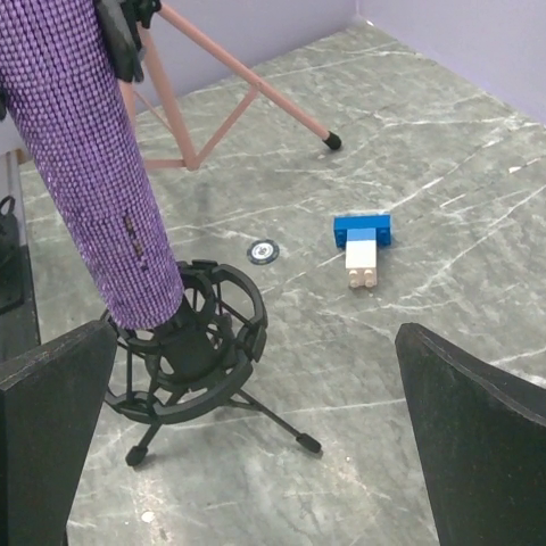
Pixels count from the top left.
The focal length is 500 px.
The camera's distance to the purple microphone @ (36, 36) comes out to 15.4 cm.
Relative to the jaws, the side-to-side position of the purple microphone @ (36, 36) is 6.8 cm to the left.
